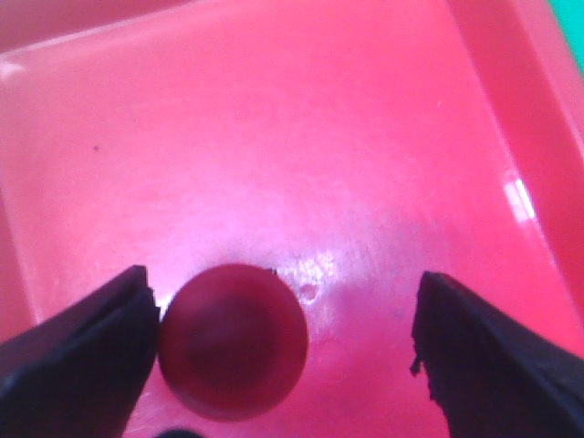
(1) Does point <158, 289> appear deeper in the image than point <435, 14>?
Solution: nope
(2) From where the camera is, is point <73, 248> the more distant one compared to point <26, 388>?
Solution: yep
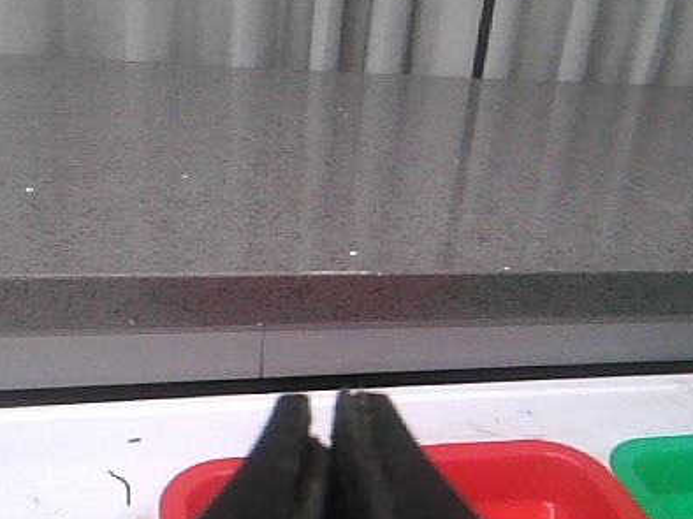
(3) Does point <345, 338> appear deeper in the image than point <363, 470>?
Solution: yep
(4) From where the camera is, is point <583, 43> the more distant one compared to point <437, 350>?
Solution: yep
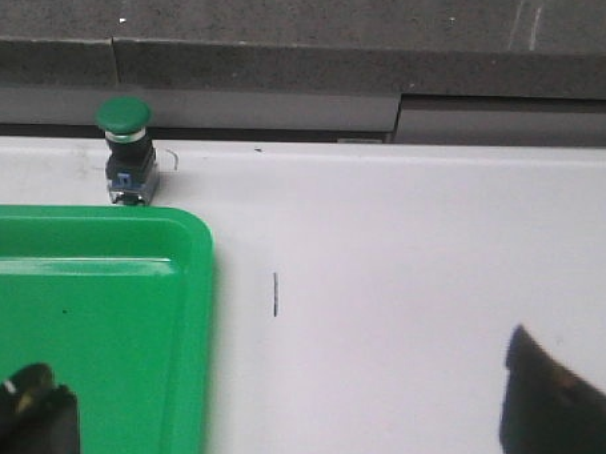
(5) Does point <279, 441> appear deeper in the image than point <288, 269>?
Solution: nope
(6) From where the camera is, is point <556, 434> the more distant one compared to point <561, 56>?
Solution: nope
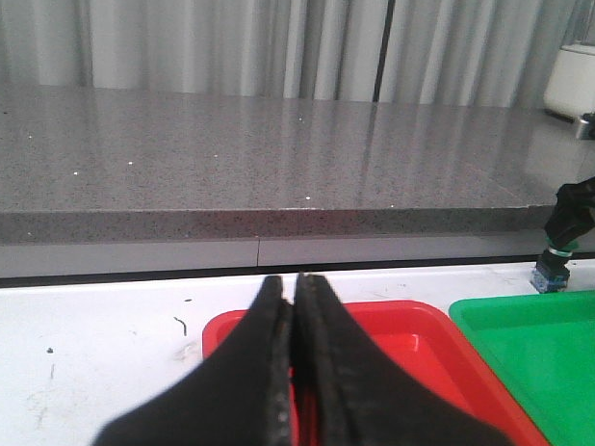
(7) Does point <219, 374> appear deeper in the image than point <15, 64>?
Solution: nope
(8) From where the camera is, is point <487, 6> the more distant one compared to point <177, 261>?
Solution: yep
